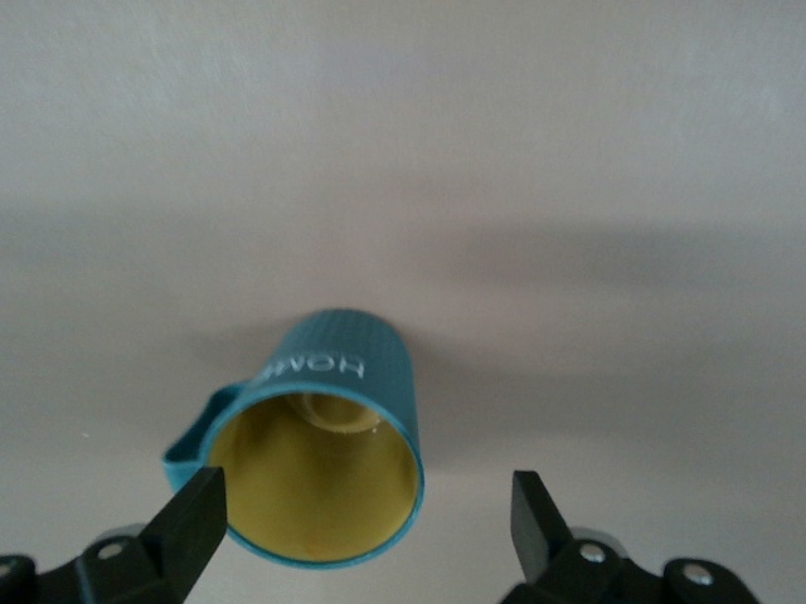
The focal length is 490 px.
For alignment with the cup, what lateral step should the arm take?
1.6 in left.

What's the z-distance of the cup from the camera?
10.4 in.

